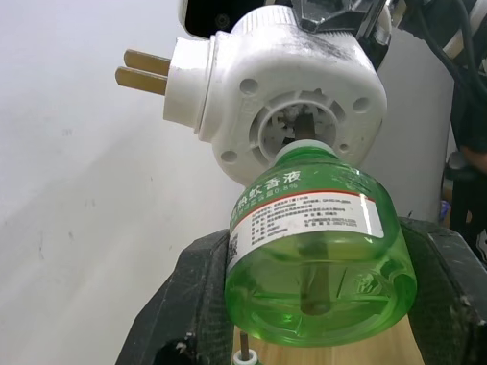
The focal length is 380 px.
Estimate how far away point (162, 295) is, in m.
0.070
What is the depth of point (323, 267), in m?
0.074
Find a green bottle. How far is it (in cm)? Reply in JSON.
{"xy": [320, 275], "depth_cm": 7.5}
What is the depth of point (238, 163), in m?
0.133
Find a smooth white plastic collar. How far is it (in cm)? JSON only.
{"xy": [305, 143], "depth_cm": 10.1}
